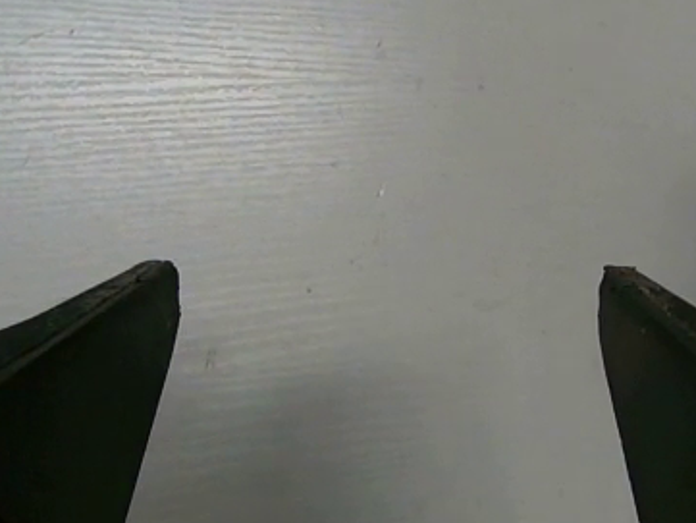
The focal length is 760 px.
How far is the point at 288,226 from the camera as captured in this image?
26.3 cm

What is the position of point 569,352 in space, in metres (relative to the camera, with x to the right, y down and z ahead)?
(0.087, 0.035, 0.293)

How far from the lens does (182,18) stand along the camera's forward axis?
252 millimetres

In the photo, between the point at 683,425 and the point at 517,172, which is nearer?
the point at 683,425

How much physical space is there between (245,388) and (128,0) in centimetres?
13.3

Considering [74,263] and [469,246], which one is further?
[469,246]

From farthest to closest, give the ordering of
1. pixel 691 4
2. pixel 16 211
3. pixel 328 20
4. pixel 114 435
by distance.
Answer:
pixel 691 4 → pixel 328 20 → pixel 16 211 → pixel 114 435

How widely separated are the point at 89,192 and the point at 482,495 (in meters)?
0.175

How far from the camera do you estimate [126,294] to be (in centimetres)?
12.9

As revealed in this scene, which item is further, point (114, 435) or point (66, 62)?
point (66, 62)

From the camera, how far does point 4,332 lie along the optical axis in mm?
110

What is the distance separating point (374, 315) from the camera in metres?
0.272

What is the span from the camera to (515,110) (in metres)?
0.285

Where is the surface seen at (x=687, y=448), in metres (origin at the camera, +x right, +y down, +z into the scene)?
(0.045, 0.025, 0.100)

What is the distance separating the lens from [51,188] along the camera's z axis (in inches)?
9.55

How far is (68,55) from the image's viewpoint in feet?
0.797

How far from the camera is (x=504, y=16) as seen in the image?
284mm

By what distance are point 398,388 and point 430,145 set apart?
8.9 cm

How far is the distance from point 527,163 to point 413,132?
48 millimetres

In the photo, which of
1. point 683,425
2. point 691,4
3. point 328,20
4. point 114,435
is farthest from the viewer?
point 691,4

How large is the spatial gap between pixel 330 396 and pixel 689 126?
0.187 m

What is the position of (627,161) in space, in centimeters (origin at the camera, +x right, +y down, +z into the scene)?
(11.4, -4.1, 29.9)

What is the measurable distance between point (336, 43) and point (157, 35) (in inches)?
2.40
